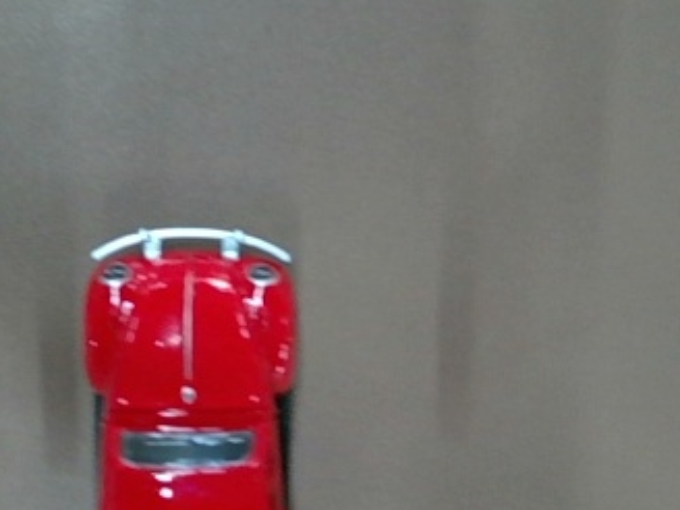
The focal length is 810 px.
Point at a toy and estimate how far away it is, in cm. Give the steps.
Position in the image: (191, 492)
Edges: (96, 479), (287, 479)
Size in the image = 287 - 96 = 191 px
Real size ≈ 4.0 cm
Distance from the camera = focal length * real size / size in the image = 810 * 4.0 / 191 = 17.0 cm
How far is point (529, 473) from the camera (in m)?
0.196
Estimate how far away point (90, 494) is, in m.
0.188
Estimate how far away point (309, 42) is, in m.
0.181
